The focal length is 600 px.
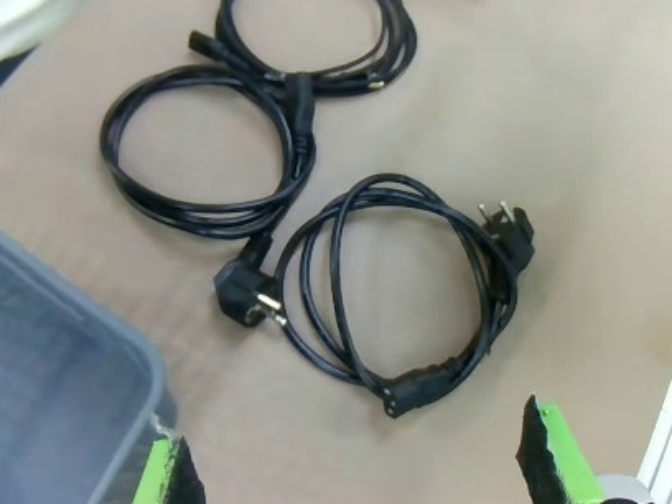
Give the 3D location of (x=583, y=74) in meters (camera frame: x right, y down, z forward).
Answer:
(0.230, -0.170, 0.514)

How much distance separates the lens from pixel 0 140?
1.399 ft

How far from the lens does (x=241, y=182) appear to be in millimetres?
436

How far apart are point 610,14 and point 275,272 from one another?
1.468 feet

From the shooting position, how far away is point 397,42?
0.486 meters

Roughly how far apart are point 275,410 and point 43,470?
165mm

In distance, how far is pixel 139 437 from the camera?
0.254 meters

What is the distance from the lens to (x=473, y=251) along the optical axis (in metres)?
0.417

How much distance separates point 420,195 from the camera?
424mm

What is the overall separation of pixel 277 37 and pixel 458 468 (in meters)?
0.371

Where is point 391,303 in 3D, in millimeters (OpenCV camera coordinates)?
(38, 36, 415)

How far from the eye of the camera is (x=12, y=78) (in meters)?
0.448

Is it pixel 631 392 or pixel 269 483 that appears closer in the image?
pixel 269 483

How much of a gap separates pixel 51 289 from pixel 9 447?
0.153 meters

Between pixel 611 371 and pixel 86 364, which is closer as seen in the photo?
pixel 86 364

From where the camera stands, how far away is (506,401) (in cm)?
39.8

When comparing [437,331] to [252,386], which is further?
[437,331]

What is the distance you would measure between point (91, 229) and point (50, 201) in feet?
0.142

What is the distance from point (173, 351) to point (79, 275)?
0.089 metres

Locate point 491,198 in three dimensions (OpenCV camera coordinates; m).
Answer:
(0.121, -0.043, 0.454)

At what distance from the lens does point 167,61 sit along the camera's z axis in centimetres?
46.7
